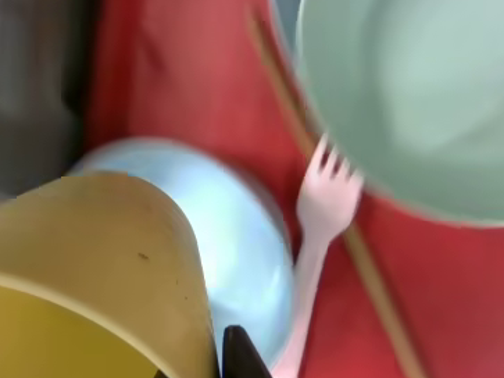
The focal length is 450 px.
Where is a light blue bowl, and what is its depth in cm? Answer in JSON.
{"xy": [231, 210], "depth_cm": 18.4}
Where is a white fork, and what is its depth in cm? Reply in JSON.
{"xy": [332, 181], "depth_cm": 19.9}
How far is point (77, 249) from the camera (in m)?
0.072
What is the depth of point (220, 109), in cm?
22.2
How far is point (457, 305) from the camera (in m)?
0.199
